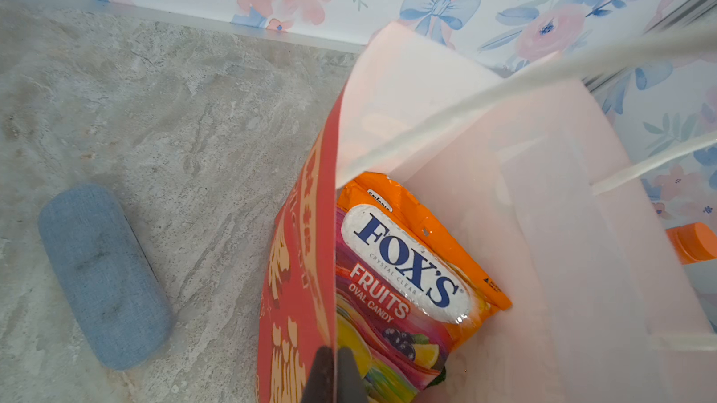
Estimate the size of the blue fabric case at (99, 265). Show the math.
Actual span ≈ 15.7 cm
Edge pixels: (62, 192), (146, 357)
Span in pixels = √((146 − 62)² + (357 − 192)²) = 185 px
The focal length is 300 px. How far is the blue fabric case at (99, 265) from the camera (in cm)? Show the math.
Distance = focal length × actual span ÷ span in pixels = 300 × 15.7 ÷ 185 = 25.5 cm
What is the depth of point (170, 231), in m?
0.313
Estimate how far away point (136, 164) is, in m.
0.328
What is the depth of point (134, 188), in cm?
31.7
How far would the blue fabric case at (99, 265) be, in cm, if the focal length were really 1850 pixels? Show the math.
Distance = focal length × actual span ÷ span in pixels = 1850 × 15.7 ÷ 185 = 157.0 cm
